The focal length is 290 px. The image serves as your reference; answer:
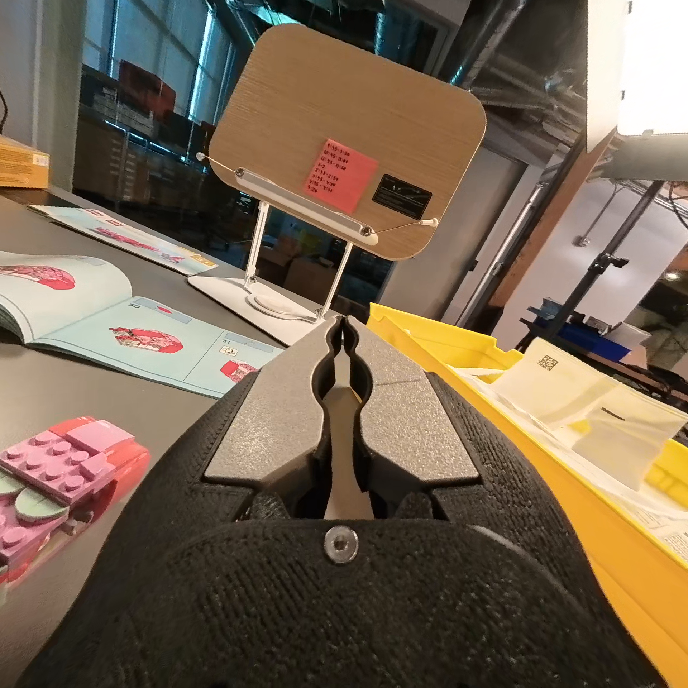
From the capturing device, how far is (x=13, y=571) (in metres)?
0.092

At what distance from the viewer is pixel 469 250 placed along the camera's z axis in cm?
389.0

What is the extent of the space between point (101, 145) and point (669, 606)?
14.078ft

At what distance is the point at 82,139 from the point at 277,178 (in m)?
3.895

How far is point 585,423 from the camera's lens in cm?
25.0

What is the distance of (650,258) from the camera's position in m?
4.239

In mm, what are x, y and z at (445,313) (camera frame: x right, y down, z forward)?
(1451, -434, 4137)

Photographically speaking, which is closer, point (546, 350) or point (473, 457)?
point (473, 457)

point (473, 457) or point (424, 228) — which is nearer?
point (473, 457)

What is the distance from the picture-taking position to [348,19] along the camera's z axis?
3152 mm

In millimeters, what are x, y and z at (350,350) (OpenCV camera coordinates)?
(3, 3, 129)

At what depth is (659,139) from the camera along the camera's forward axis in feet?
1.702

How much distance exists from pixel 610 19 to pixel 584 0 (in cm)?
312.1

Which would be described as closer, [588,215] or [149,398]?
[149,398]

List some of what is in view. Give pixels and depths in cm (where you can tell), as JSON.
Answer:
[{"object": "open light-blue instruction booklet", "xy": [111, 327], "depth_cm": 25.1}, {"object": "wooden book stand", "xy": [346, 137], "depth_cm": 39.4}, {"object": "yellow bin", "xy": [428, 339]}]

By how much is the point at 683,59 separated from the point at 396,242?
0.538m

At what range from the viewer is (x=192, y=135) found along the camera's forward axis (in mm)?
3955

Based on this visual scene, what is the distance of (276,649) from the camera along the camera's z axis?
0.040 m
